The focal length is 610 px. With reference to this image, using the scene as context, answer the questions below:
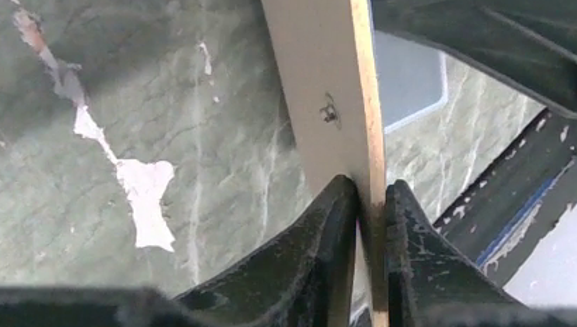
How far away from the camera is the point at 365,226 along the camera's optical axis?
130mm

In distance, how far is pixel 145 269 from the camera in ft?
0.662

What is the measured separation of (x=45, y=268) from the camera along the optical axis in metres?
0.179

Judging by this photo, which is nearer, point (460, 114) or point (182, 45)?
point (182, 45)

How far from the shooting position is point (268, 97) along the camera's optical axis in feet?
0.667

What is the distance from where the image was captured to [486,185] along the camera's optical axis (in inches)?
13.19

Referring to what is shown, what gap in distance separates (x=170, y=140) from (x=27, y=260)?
0.156 ft

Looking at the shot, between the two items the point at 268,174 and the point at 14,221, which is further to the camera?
the point at 268,174

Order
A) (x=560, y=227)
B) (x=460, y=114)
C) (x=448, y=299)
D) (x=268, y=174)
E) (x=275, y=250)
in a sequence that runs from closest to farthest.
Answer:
(x=448, y=299) < (x=275, y=250) < (x=268, y=174) < (x=460, y=114) < (x=560, y=227)

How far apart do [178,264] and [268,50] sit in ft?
0.248

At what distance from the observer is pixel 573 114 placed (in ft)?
0.587

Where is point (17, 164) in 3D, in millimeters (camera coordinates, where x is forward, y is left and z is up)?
(161, 64, 0)

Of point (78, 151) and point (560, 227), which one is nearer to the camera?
point (78, 151)

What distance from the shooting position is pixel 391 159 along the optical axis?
26.4 cm

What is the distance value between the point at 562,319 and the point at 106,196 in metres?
0.162

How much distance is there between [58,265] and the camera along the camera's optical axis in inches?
7.15

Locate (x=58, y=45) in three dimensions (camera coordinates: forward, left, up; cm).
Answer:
(15.4, 5.4, 2.8)

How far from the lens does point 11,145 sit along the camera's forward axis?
0.158 m

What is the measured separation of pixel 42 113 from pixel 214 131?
5.1 centimetres

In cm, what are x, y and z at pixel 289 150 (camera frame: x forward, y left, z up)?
(22.0, -0.1, 0.5)

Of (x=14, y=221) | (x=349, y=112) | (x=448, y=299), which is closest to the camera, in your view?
(x=448, y=299)

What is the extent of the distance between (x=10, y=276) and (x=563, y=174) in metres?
0.343

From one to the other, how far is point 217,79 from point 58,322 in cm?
15.4
